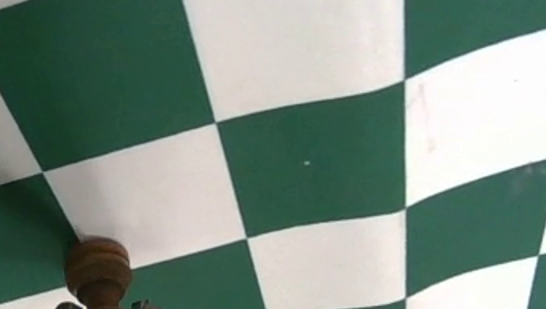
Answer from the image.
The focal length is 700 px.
<question>From the camera's point of view, is the spot at pixel [31, 263] more than 3 in away? Yes or no?</question>
<answer>yes</answer>
<question>Find the board and give the pixel.</question>
<answer>[297, 37]</answer>
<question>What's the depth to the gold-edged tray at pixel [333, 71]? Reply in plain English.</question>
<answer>This photo doesn't show any gold-edged tray.</answer>
<question>Give me the depth of the spot at pixel [521, 156]. Reply in plain English.</question>
<answer>About 7 in.</answer>
